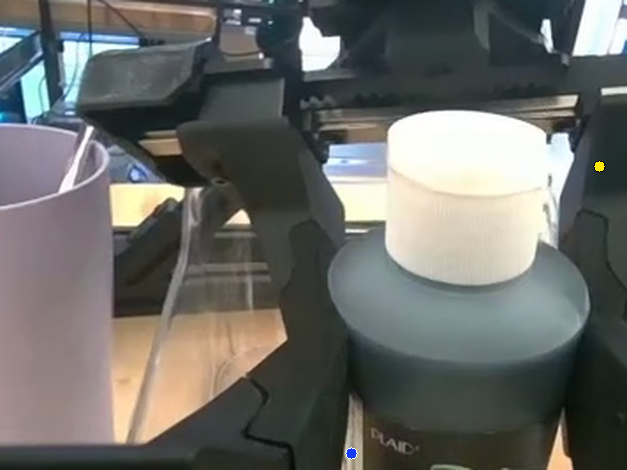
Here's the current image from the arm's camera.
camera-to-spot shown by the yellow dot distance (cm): 11.7
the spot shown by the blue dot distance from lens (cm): 10.1
